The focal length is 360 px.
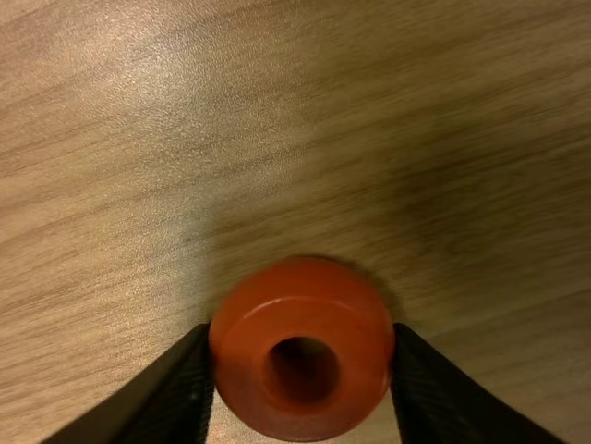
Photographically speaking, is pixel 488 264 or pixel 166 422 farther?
pixel 488 264

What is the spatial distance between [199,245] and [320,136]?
0.04 metres

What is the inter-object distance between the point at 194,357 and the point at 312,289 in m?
0.03

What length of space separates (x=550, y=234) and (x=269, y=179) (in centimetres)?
7.1

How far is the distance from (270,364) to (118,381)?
4.9 cm

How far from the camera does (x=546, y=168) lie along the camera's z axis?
85 millimetres

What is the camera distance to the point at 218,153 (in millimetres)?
84

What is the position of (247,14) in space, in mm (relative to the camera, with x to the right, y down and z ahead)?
(-11, -44, 76)

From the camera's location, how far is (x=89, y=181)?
0.09m

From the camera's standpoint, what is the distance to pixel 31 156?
84mm

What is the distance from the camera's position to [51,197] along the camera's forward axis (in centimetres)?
8.7

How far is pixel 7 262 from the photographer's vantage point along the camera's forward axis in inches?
3.59

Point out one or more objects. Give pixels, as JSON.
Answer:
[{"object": "orange ring", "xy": [242, 356]}]

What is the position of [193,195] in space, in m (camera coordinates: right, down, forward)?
(-0.025, -0.006, 0.086)

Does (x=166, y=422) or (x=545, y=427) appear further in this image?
(x=545, y=427)

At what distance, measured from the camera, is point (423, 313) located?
9.4cm

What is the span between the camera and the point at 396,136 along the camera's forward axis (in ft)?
0.27
